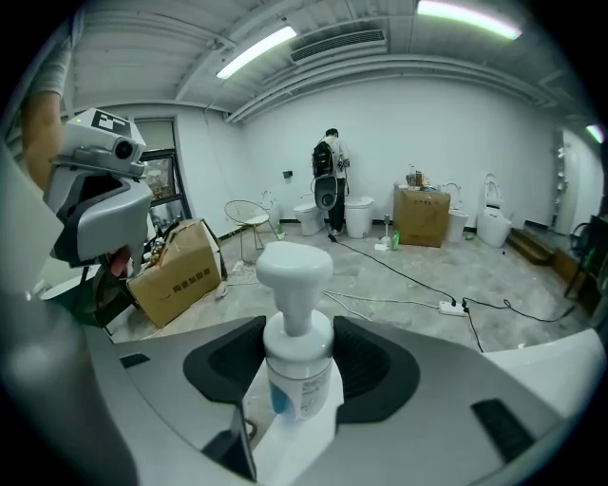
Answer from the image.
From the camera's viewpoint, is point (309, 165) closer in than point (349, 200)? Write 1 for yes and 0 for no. 0
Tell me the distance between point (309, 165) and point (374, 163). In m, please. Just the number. 1.17
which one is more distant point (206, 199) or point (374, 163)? point (206, 199)
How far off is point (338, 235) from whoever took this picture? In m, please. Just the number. 2.11
